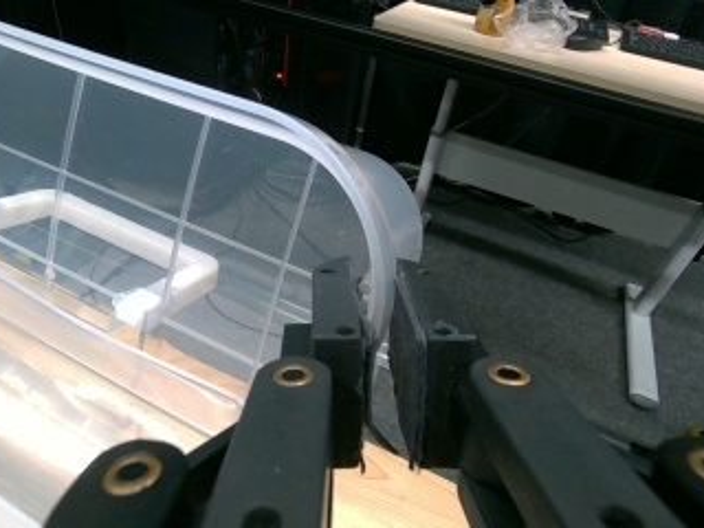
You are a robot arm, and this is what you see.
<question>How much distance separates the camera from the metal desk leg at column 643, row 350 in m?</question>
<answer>About 1.35 m.</answer>
